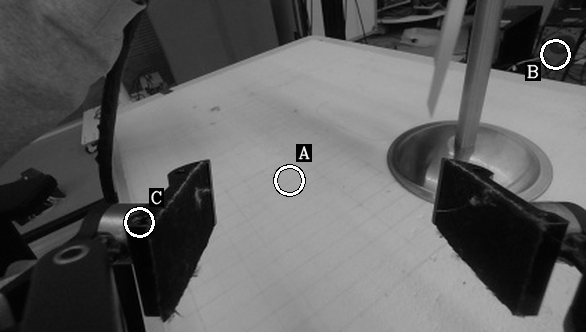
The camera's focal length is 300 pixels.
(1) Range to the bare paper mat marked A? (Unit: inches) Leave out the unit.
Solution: 13.2
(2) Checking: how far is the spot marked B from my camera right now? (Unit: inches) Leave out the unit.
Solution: 54.2
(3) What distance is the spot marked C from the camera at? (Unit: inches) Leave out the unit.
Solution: 2.6
